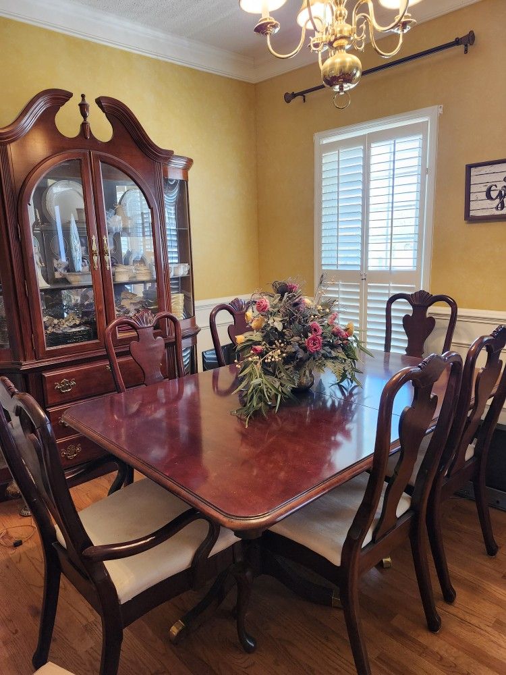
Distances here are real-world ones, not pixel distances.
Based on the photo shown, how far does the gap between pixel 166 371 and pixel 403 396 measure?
5.53 feet

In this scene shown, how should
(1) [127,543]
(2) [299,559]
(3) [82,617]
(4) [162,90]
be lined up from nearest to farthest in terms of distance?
(1) [127,543] < (2) [299,559] < (3) [82,617] < (4) [162,90]

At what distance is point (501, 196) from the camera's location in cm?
258

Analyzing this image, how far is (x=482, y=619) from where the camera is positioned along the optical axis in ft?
5.51

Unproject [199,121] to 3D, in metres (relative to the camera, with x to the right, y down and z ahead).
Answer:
(-0.41, -1.66, 3.48)

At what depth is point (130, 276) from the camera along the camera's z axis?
2.86 m

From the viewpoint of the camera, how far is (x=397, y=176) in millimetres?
2998

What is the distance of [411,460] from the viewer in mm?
1312

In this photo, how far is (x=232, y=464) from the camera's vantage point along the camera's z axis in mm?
1341

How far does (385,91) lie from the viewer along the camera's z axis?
2998 millimetres

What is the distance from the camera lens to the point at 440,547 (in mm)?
1729

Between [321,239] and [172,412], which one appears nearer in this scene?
[172,412]

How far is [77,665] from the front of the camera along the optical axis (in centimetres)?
154

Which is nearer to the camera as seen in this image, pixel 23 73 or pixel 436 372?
pixel 436 372

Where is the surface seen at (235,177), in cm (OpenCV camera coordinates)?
(-14, -134, 380)

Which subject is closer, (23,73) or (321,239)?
(23,73)

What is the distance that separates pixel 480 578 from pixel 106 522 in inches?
60.1

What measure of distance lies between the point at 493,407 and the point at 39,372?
7.35 ft

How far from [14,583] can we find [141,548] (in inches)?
44.9

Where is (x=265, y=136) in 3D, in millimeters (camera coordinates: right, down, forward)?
(105, -1687, 3814)

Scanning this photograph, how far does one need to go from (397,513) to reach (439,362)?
0.59 m

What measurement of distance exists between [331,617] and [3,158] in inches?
99.9

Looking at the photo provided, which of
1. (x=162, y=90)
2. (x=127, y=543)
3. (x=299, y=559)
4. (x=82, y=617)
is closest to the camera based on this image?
(x=127, y=543)
